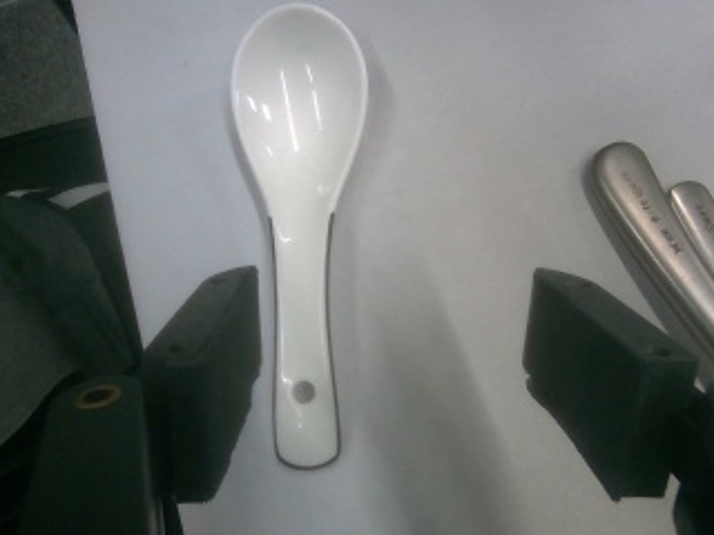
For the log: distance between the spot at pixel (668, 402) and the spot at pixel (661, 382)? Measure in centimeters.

0.3 cm

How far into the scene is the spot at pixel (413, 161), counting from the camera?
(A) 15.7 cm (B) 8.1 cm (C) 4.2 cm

(A) 15.7 cm

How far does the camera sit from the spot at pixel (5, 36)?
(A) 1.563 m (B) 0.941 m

(B) 0.941 m

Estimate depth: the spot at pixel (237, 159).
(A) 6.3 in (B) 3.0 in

(A) 6.3 in

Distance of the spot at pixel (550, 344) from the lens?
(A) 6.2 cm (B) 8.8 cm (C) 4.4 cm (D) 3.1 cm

(B) 8.8 cm

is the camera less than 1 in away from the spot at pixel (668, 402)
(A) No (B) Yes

(A) No

